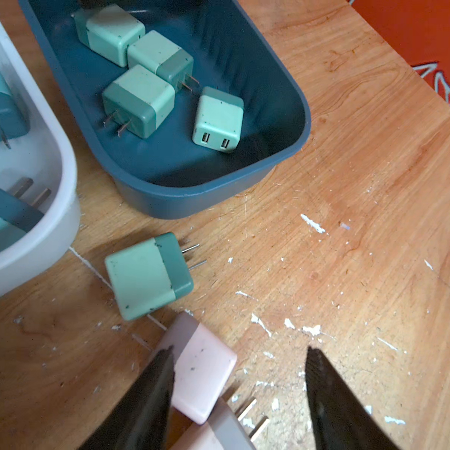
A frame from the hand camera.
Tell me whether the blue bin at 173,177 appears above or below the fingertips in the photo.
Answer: above
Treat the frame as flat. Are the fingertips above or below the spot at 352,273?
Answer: below
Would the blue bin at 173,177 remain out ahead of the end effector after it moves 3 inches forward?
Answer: yes
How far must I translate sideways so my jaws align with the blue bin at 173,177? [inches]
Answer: 2.1 inches left
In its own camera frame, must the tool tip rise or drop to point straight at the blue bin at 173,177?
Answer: up
